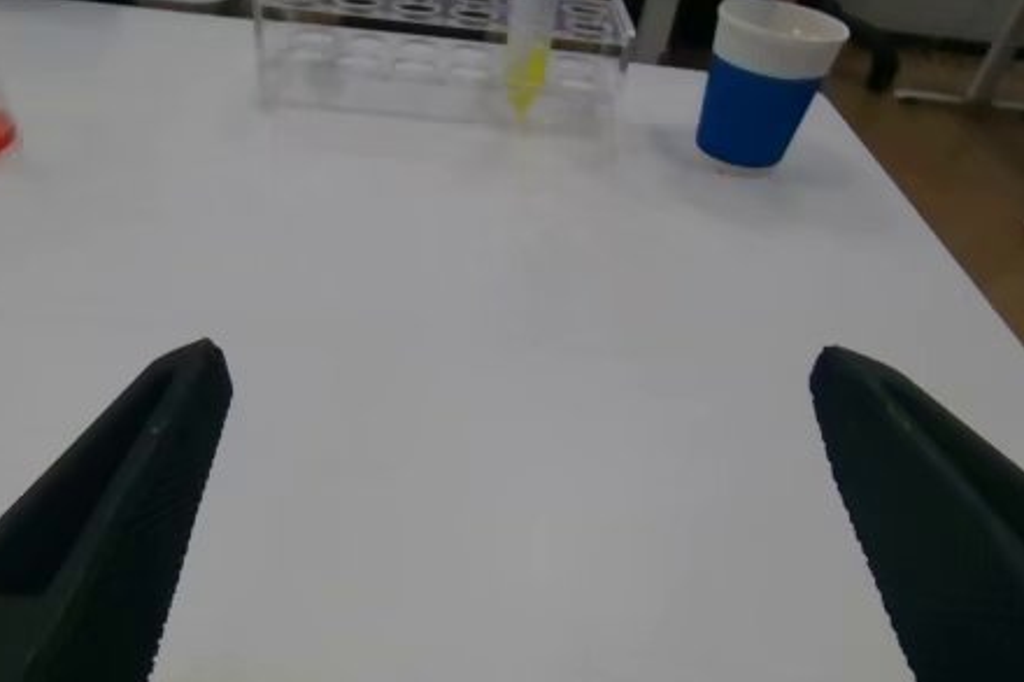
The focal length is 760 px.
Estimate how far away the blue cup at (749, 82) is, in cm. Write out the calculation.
Actual size ≈ 6.3 cm
Edges: (710, 75), (813, 94)
Size in the image = √((813 - 710)² + (94 - 75)²) = 105 px
Depth = focal length · actual size / size in the image = 760 · 6.3 / 105 = 45.6 cm
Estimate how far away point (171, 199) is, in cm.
41.5
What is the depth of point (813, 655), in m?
0.25
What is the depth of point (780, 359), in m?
0.36
